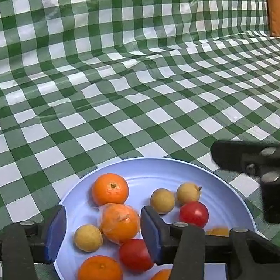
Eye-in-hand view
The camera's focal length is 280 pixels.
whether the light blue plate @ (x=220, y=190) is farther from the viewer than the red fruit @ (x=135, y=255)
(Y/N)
Y
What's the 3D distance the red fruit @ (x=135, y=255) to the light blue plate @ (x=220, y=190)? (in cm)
About 12.7 cm apart.
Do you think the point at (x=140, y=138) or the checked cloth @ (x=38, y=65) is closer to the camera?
The point at (x=140, y=138) is nearer the lens.
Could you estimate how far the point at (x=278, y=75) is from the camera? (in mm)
It's about 638 mm away.
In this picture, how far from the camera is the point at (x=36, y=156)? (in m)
Roughly 0.345 m.
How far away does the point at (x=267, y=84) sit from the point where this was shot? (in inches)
The point at (x=267, y=84) sits about 23.1 in away.
